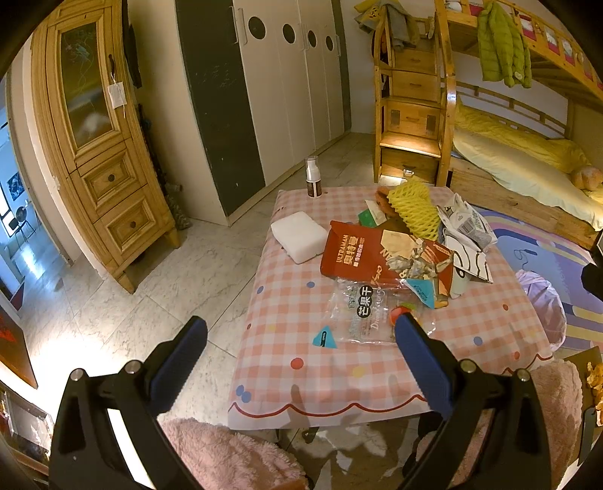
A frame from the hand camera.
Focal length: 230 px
Pick the nearer of the white sponge block and the red Ultraman packet. Format: JSON Answer: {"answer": "red Ultraman packet"}
narrower than 13cm, the white sponge block? Format: JSON Answer: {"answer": true}
the pink checked table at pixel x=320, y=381 vs the small bottle, which is further away
Format: JSON Answer: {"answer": "small bottle"}
